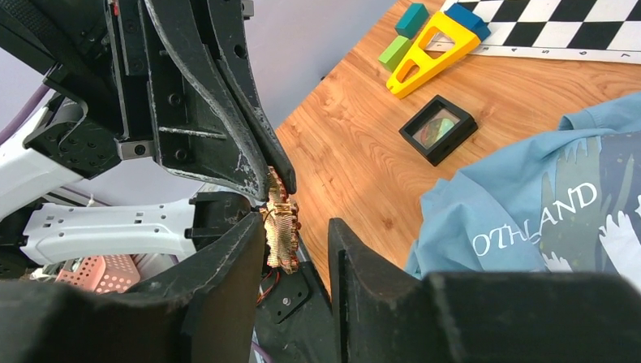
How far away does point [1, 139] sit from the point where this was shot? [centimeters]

Depth: 31.7 cm.

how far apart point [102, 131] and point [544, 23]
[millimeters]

I'd say 490 mm.

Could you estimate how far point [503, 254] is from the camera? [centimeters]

Depth: 24.4 cm.

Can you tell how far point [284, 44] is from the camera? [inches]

It's about 26.0 in away.

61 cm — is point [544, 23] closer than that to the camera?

yes

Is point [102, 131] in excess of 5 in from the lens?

yes

